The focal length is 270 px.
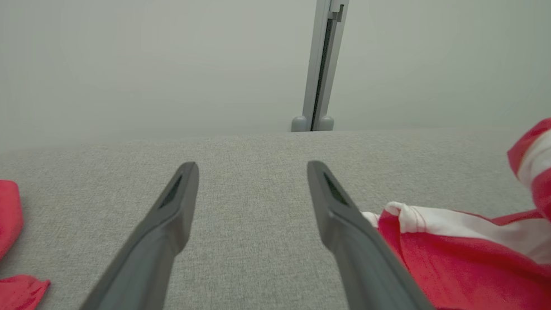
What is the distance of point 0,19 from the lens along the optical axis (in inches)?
19.17

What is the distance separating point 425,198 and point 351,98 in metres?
0.496

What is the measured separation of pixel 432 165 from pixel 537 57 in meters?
0.711

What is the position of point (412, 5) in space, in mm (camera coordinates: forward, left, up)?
(615, -306, 335)

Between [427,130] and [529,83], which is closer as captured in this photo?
[427,130]

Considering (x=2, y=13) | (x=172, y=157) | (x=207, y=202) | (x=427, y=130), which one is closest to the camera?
(x=207, y=202)

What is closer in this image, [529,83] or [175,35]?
[175,35]

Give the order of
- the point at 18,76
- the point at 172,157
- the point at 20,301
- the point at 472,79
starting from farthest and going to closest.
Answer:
the point at 472,79, the point at 18,76, the point at 172,157, the point at 20,301

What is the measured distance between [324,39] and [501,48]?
467mm

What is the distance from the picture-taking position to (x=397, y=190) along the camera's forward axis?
28.0 cm

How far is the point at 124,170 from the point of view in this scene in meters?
0.293

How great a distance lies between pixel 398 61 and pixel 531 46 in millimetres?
369

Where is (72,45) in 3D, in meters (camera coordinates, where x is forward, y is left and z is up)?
(0.541, 0.428, 0.232)

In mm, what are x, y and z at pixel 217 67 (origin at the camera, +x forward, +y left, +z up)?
(623, 133, 201)

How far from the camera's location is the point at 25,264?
186mm

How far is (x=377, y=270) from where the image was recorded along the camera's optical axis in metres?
0.066

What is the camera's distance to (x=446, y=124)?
0.821 metres

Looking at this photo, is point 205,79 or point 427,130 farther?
point 205,79

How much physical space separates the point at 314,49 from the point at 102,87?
0.497 metres

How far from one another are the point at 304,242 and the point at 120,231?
0.149 meters

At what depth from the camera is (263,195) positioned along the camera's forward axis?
0.264 m

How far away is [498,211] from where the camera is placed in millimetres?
261

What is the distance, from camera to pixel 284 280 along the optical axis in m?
0.191
